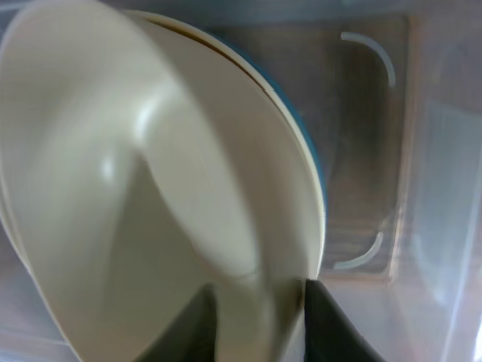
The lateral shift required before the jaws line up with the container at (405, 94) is 3.3 in to the right.
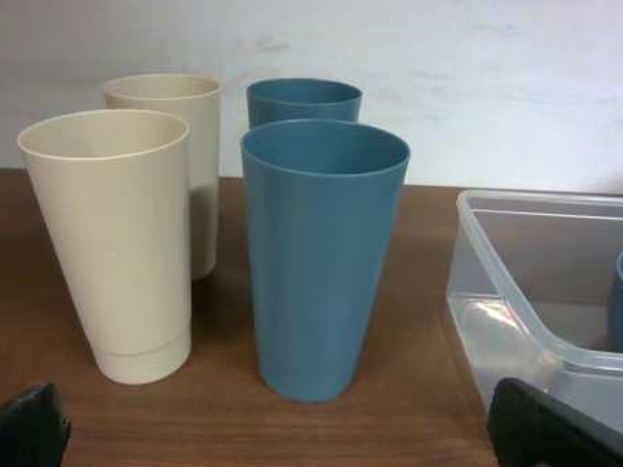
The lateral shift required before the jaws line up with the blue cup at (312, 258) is 0.6 in to the right.
